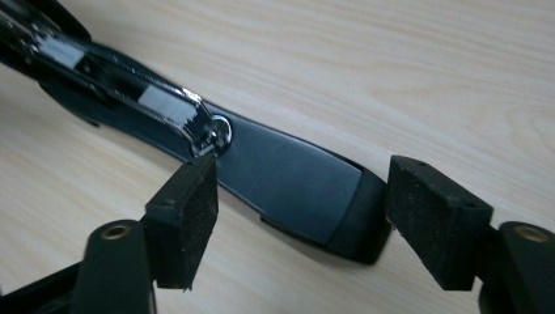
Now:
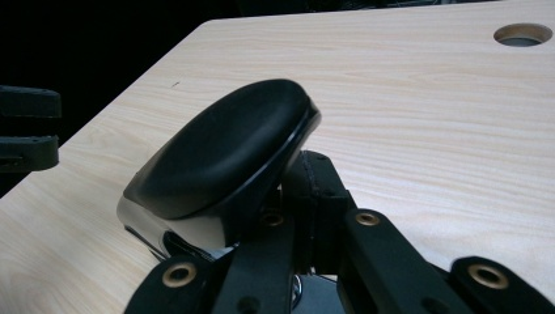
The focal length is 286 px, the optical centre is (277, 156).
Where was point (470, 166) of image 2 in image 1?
[445, 12]
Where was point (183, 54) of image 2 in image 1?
out of view
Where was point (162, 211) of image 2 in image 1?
on the gripper
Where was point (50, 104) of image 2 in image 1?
moved
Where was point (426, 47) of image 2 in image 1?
out of view
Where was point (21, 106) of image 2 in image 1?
out of view
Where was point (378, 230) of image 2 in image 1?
on the gripper
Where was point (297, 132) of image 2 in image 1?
moved
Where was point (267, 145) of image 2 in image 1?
moved
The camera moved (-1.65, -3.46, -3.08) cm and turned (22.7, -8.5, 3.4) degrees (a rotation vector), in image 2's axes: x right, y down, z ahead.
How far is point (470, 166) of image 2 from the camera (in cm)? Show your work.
Same point in image 1: (445, 12)
Lens distortion: small
Corrected for the turn = (445, 12) rotated by (-22.7, 8.5, -3.4) degrees = (477, 119)
Disparity in y = 119 - 166 = -47 px
Pixels from centre = 119 - 156 = -37 px
Depth = (focal length * move down - pixels from centre * move ahead) / disparity = (286 * (-3.46) - (-37) * (-3.08)) / (-47) = (-989.56 - 113.96) / (-47) = -1103.52 / (-47) = 23.5 cm
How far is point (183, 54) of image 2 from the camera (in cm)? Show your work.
Same point in image 1: out of view, so can't triangulate
Depth ~ 53.3 cm
